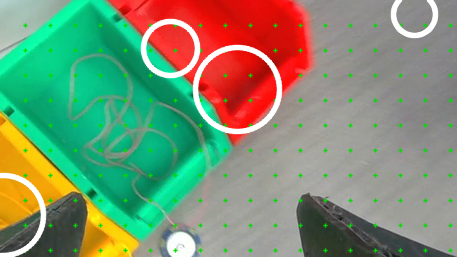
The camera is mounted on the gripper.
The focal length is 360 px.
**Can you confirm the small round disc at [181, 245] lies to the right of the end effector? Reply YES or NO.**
NO

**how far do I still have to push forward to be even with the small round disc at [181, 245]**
8.0 centimeters

